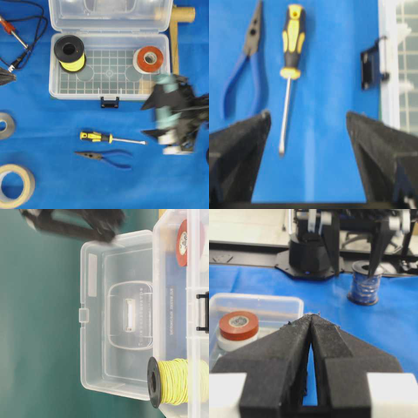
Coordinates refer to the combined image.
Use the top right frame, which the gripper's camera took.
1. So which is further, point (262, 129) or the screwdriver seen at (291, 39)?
The screwdriver seen at (291, 39).
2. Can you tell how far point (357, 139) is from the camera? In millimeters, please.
Approx. 136 millimeters.
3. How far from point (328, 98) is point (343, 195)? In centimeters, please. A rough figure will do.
Approx. 11 centimeters.
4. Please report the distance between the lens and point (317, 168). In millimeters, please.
Approx. 327 millimeters.
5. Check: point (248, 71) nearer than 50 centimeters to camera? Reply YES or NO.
YES.
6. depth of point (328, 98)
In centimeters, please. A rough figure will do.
Approx. 34 centimeters.
